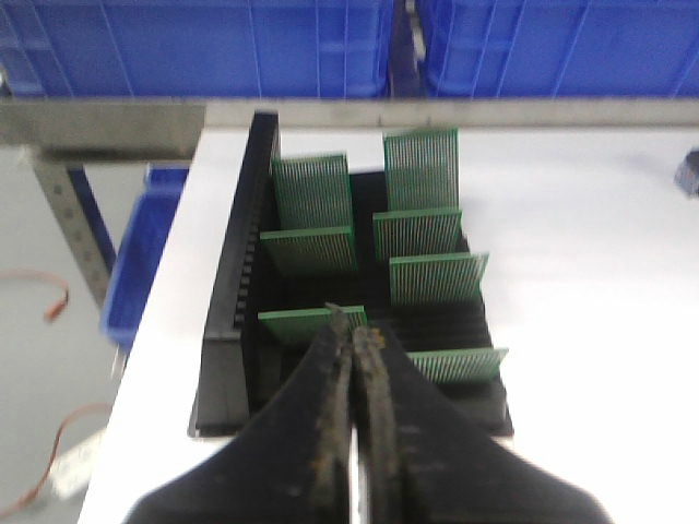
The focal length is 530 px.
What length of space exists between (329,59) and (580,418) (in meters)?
0.411

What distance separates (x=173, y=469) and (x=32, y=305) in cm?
127.8

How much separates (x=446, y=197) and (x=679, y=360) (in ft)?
0.691

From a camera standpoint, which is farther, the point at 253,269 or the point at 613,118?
the point at 613,118

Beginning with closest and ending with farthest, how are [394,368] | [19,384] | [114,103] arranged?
[394,368]
[114,103]
[19,384]

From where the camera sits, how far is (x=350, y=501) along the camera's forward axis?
0.083 meters

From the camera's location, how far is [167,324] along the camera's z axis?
410 mm

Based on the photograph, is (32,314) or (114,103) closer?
(114,103)

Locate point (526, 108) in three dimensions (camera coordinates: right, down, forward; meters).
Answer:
(0.202, -0.148, 0.615)

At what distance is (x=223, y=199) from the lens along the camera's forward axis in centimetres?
52.2

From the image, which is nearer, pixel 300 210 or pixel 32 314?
pixel 300 210

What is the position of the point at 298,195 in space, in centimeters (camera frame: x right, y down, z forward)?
(-4.2, -3.4, 43.0)

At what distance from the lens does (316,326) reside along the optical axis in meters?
0.327

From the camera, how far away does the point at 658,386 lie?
0.378 m

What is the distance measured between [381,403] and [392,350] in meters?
0.020

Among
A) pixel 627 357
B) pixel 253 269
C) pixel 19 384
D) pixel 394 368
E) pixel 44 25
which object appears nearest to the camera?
pixel 394 368

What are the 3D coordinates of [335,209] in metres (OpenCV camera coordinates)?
(-0.012, -0.024, 0.436)

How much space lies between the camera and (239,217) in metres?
0.361

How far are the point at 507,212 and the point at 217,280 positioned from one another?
30.7 centimetres

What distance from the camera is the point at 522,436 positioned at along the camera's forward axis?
0.351m

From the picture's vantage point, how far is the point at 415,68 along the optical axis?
0.647m

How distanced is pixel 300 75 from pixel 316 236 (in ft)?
0.939

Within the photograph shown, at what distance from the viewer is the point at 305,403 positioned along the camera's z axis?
8.5cm
